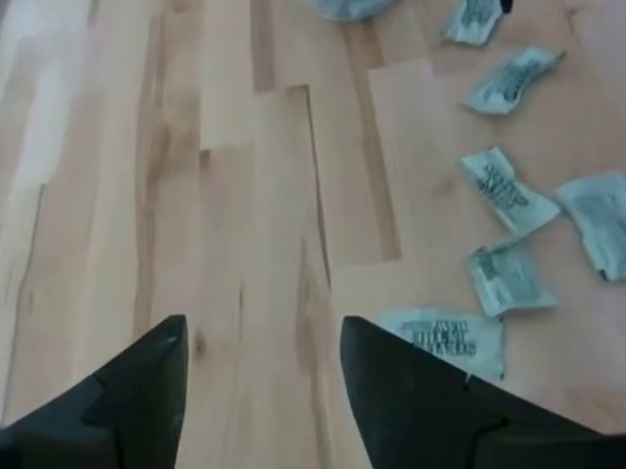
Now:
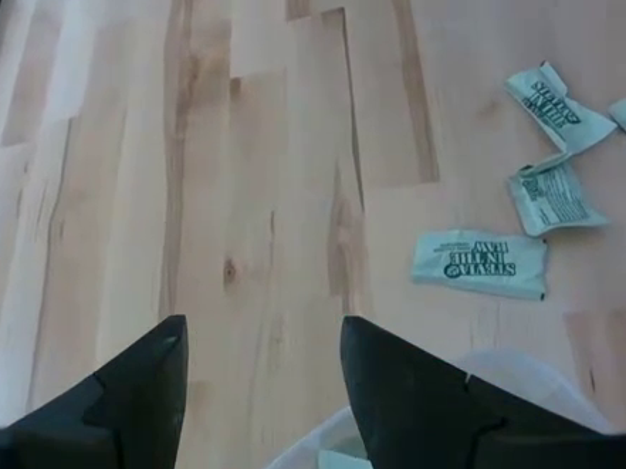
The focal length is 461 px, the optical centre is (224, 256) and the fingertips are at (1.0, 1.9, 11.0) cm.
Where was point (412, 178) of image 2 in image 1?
[375, 255]
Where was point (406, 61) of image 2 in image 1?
[367, 140]
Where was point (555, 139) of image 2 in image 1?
[506, 221]
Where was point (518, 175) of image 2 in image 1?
[474, 255]
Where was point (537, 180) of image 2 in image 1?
[491, 260]
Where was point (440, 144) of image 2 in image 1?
[401, 222]
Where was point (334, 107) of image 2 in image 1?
[300, 181]
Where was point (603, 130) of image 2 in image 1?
[549, 213]
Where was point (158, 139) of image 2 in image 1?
[129, 210]
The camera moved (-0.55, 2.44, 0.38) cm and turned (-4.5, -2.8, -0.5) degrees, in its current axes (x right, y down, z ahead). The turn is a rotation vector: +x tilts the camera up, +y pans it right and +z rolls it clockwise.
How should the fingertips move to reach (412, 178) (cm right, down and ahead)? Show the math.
Same point in image 1: (375, 255)
Lens distortion: small
With the camera's turn undone = (375, 255) rotated by (4.5, 2.8, 0.5) degrees = (401, 220)
Shift in y = 220 − 178 = 42 px
Pixels from centre = 220 − 256 = -36 px
Depth = (focal length × move down − pixels from centre × move ahead) / shift = (461 × 2.44 − (-36) × 0.38) / 42 = (1124.84 − (-13.68)) / 42 = 1138.52 / 42 = 27.1 cm
Right of the camera = (x − centre x) × depth / focal length = (412 − 224) × 27.1 / 461 = 11.1 cm
Down from the camera = (y − centre y) × depth / focal length = (178 − 256) × 27.1 / 461 = -4.6 cm
Offset = (right, down, depth) − fingertips = (11.1, -4.6, 27.1) − (1.0, 1.9, 11.0) = (10.1, -6.5, 16.1) cm
Would closing now pinch that exact spot? no
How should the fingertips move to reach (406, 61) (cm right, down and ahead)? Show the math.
Same point in image 1: (367, 140)
Lens distortion: small
With the camera's turn undone = (367, 140) rotated by (4.5, 2.8, 0.5) degrees = (397, 100)
Shift in y = 100 − 61 = 39 px
Pixels from centre = 100 − 256 = -156 px
Depth = (focal length × move down − pixels from centre × move ahead) / shift = (461 × 2.44 − (-156) × 0.38) / 39 = (1124.84 − (-59.28)) / 39 = 1184.12 / 39 = 30.4 cm
Right of the camera ≈ 12.1 cm
Down from the camera ≈ -12.9 cm
Offset = (right, down, depth) − fingertips = (12.1, -12.9, 30.4) − (1.0, 1.9, 11.0) = (11.1, -14.8, 19.4) cm
Would closing now pinch that exact spot? no
